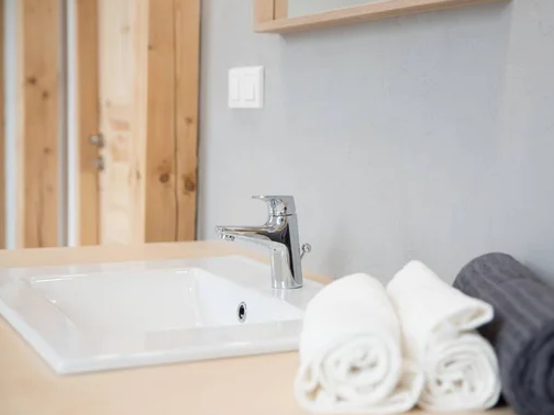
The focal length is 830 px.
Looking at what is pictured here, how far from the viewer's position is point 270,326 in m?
1.06

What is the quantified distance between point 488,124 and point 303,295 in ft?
1.29

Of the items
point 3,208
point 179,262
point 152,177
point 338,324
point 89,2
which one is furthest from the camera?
point 3,208

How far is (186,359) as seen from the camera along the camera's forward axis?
3.08ft

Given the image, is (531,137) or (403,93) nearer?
(531,137)

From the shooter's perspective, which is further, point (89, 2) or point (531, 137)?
point (89, 2)

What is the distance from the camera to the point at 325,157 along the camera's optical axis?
4.84 ft

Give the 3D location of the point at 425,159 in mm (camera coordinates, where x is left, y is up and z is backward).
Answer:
(-222, 71, -1226)

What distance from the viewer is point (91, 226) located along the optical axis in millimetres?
2670

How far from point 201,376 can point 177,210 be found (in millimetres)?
1105

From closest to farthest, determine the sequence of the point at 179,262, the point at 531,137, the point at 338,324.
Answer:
the point at 338,324 < the point at 531,137 < the point at 179,262

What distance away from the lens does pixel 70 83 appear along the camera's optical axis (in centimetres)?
294

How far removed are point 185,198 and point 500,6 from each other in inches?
41.5

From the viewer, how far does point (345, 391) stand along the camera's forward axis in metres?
0.79

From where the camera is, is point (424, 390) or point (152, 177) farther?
point (152, 177)

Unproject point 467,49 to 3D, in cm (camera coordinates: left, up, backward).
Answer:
(-26, 22, -113)

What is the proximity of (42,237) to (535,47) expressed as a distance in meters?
2.43

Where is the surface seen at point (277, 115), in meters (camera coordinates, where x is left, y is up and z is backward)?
(0.00, 0.18, -1.63)

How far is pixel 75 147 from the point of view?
9.18ft

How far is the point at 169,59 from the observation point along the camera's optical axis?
1.90 metres

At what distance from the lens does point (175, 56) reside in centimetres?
191

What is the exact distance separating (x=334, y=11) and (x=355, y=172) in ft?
0.88

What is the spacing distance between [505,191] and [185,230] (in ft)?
3.43
